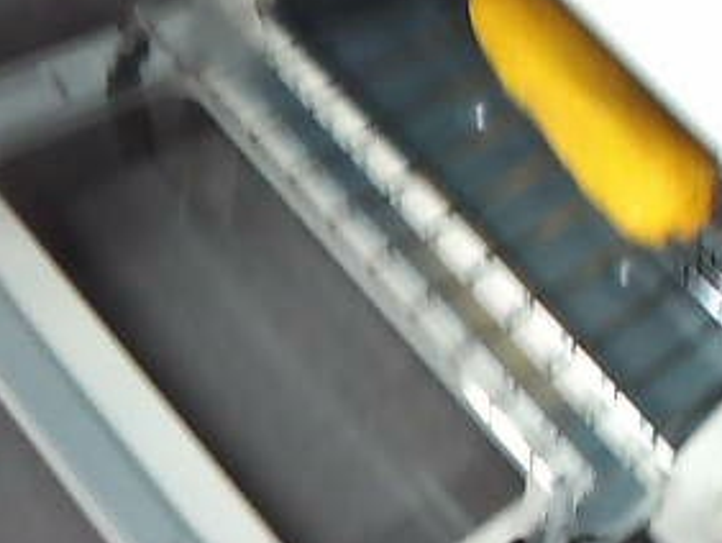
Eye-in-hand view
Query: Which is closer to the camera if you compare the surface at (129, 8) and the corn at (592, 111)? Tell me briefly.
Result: The nearer one is the corn at (592, 111).
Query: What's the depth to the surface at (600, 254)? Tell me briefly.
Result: The surface at (600, 254) sits about 50.6 cm away.
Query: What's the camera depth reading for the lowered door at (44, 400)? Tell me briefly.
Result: Around 41.3 cm.
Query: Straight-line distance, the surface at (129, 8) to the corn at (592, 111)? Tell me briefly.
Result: Roughly 24.7 cm.
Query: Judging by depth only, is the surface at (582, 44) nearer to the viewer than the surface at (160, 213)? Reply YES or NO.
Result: YES
